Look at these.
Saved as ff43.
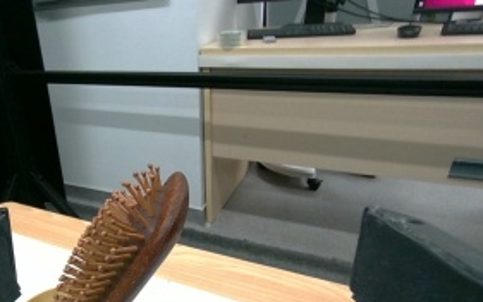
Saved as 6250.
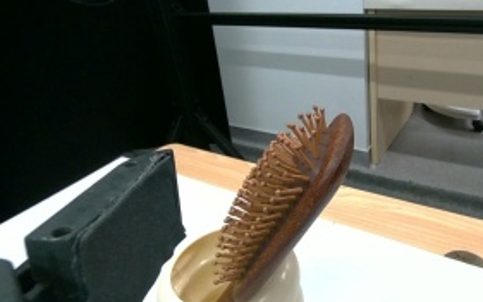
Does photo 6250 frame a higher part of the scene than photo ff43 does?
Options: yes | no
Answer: no
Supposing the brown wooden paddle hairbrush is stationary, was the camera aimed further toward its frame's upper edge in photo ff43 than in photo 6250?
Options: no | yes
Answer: yes
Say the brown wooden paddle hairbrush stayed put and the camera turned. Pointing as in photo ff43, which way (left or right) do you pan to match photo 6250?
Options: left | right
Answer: left
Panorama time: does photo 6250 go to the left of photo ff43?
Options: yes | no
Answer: yes
